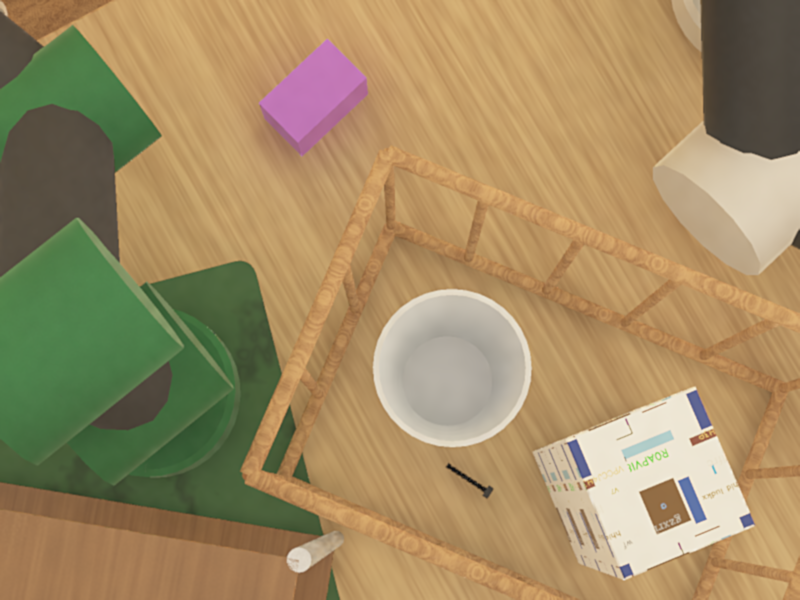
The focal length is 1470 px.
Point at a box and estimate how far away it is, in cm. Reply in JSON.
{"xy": [644, 487], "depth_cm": 70.0}
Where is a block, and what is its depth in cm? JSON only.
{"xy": [314, 97], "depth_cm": 88.0}
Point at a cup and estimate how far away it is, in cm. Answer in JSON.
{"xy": [452, 368], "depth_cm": 88.8}
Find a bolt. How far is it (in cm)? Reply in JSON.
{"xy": [470, 480], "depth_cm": 87.8}
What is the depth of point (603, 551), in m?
0.732
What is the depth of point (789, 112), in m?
0.757
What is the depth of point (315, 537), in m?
0.873
